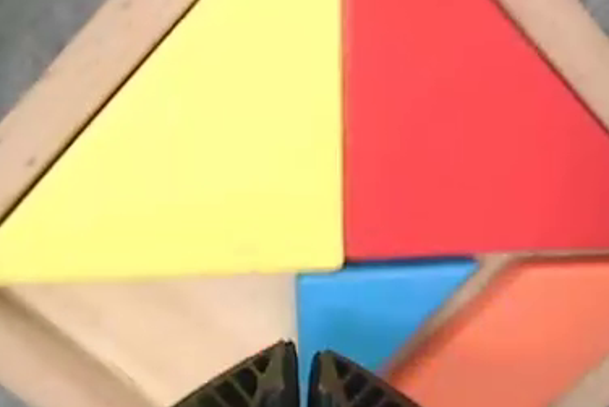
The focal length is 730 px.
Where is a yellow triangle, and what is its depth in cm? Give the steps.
Pixel: (204, 172)
Endpoints: (141, 66), (342, 244)
Size in pixels = √((342 − 141)² + (244 − 66)²) = 268 px
Physical size ≈ 4.7 cm
Distance = focal length × physical size ÷ size in pixels = 730 × 4.7 ÷ 268 = 12.8 cm
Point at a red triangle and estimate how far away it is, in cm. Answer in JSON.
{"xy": [475, 154], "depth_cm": 13.5}
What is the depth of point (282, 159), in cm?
13.1
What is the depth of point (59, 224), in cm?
13.2
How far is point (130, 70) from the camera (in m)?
0.126
